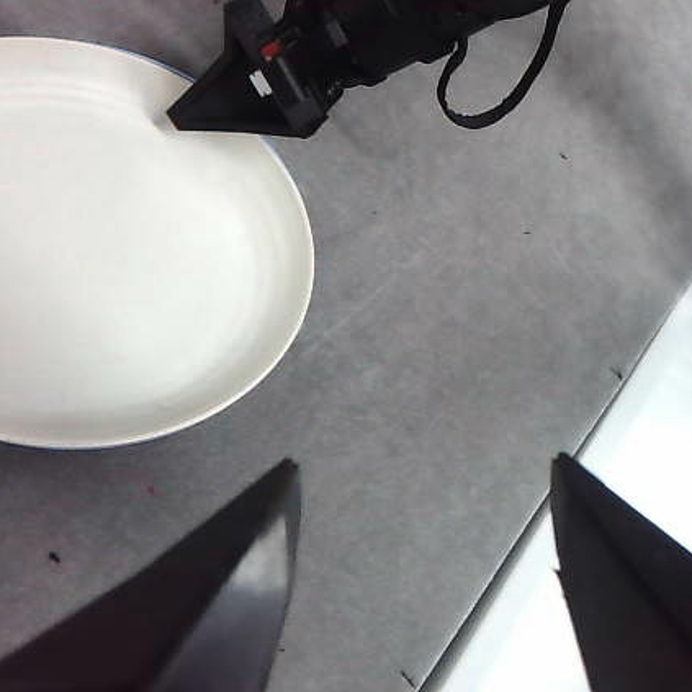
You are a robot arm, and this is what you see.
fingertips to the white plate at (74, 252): 26.1 cm
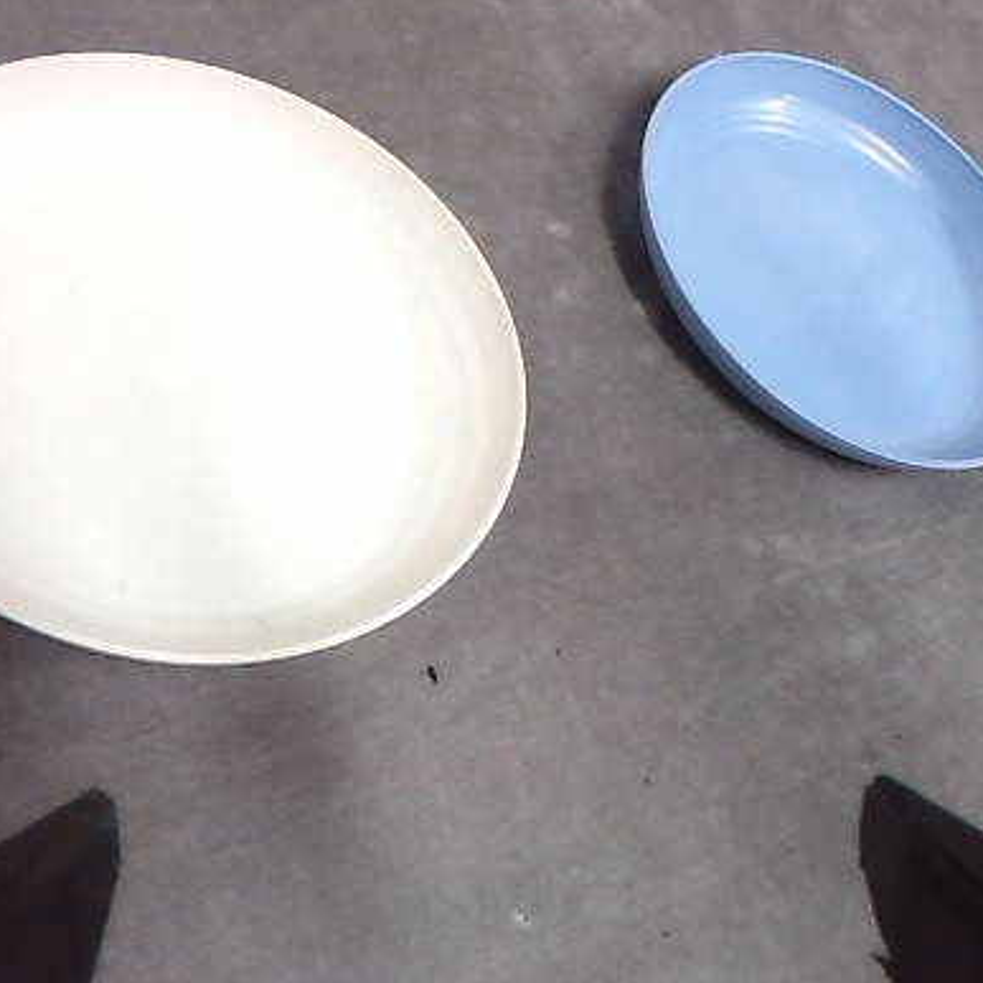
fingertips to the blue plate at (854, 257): 42.5 cm
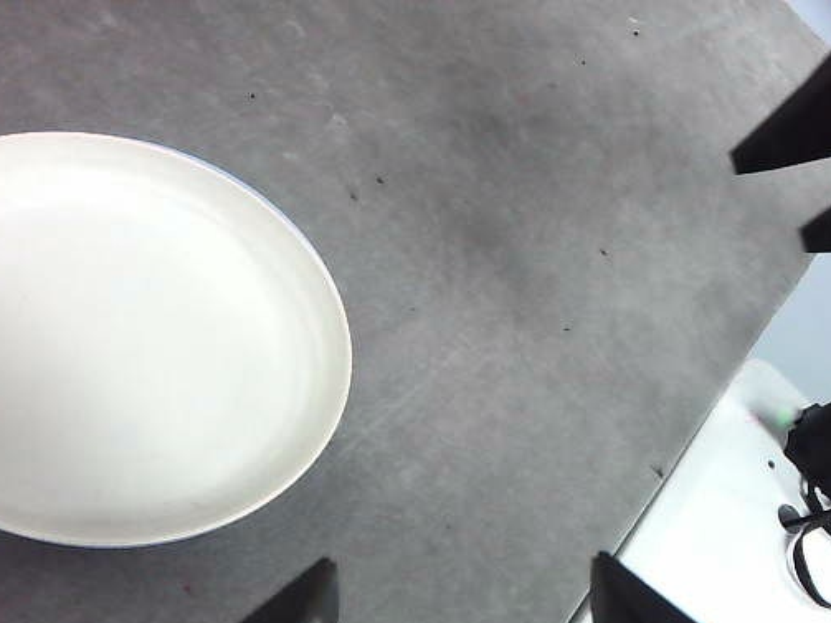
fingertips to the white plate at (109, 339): 27.4 cm
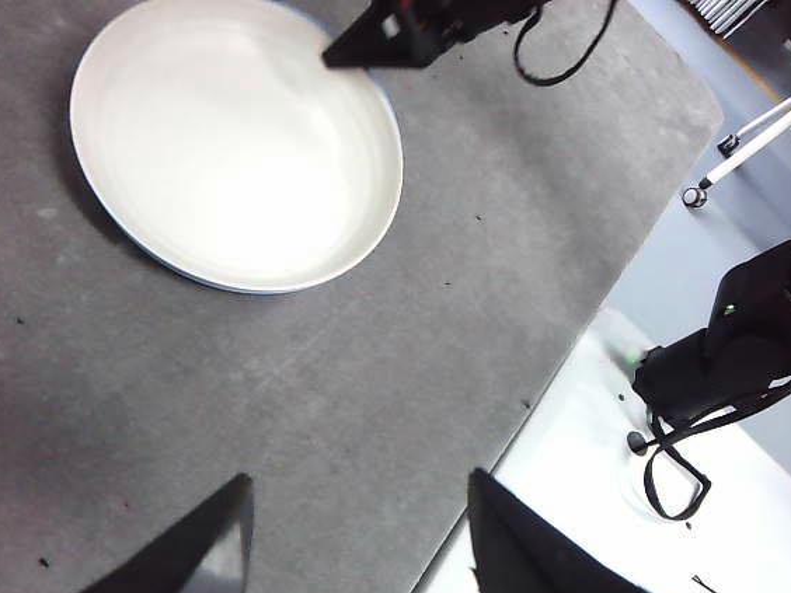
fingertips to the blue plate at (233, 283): 27.0 cm
